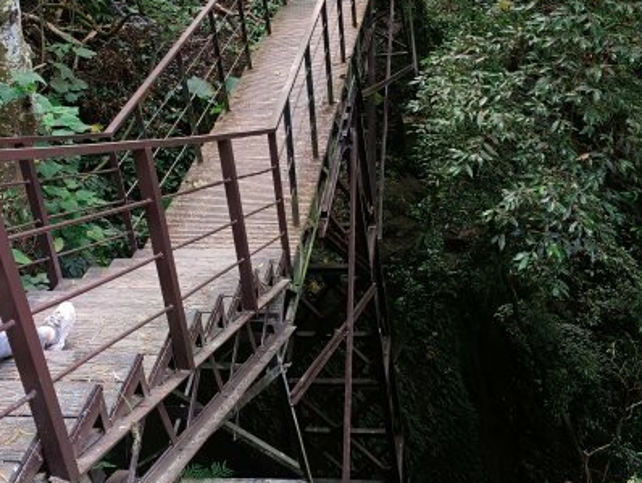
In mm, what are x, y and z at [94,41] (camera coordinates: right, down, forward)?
(-2373, -2095, 7135)

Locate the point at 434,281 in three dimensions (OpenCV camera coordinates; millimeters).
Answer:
(1482, 526, 9491)

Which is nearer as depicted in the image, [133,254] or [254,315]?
[254,315]

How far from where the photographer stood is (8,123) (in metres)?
4.65

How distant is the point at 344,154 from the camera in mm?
6671

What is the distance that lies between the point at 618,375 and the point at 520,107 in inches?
184

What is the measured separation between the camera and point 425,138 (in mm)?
7050

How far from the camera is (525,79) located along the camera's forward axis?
5224 mm

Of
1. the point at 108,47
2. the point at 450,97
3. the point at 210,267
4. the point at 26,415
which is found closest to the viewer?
the point at 26,415

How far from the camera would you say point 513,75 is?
5128 millimetres

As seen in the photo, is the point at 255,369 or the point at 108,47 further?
the point at 108,47

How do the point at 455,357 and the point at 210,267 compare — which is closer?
the point at 210,267

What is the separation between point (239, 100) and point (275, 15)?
250 cm

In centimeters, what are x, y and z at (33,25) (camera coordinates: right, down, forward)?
(-274, -206, 644)

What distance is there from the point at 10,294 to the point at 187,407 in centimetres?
146

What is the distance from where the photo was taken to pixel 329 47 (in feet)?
23.2

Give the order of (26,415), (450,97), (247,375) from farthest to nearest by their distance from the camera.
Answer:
(450,97) > (247,375) > (26,415)

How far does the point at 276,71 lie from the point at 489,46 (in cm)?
259

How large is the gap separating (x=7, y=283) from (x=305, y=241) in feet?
10.9

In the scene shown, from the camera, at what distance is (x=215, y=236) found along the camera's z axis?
5.34 meters

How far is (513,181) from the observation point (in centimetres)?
547

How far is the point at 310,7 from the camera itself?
8.91m

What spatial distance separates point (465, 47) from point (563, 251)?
72.0 inches
